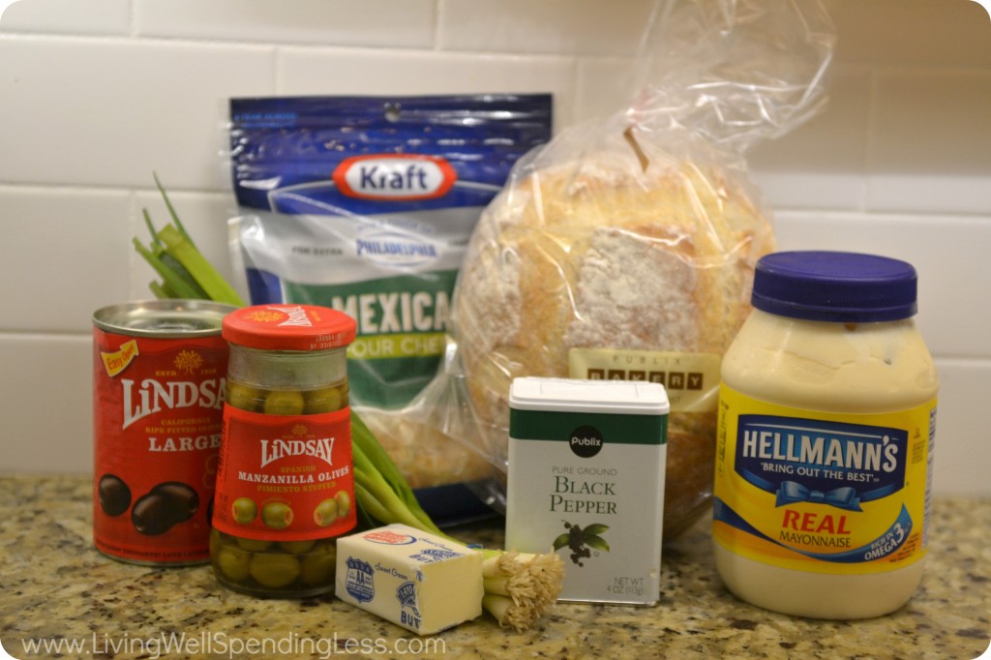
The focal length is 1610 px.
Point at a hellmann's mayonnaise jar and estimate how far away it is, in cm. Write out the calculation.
Location: (825, 439)
Endpoints: (817, 615), (834, 252)
Size in pixels = √((834 − 817)² + (615 − 252)²) = 363 px
Physical size ≈ 16.0 cm
Depth = focal length × physical size / size in pixels = 1610 × 16.0 / 363 = 71.0 cm
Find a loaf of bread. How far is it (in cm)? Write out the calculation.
Location: (612, 285)
Endpoints: (481, 425), (725, 169)
Size in pixels = √((725 − 481)² + (425 − 169)²) = 354 px
Physical size ≈ 17.0 cm
Depth = focal length × physical size / size in pixels = 1610 × 17.0 / 354 = 77.3 cm
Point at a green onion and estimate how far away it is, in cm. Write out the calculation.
Location: (371, 461)
Endpoints: (145, 223), (537, 619)
Size in pixels = √((537 − 145)² + (619 − 223)²) = 557 px
Physical size ≈ 26.4 cm
Depth = focal length × physical size / size in pixels = 1610 × 26.4 / 557 = 76.3 cm
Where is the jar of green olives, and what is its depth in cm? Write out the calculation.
Location: (284, 451)
Endpoints: (276, 595), (293, 304)
Size in pixels = √((293 − 276)² + (595 − 304)²) = 291 px
Physical size ≈ 13.0 cm
Depth = focal length × physical size / size in pixels = 1610 × 13.0 / 291 = 71.9 cm
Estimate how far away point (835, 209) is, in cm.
87.1
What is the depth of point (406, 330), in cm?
84.2
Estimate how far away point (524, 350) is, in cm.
77.5
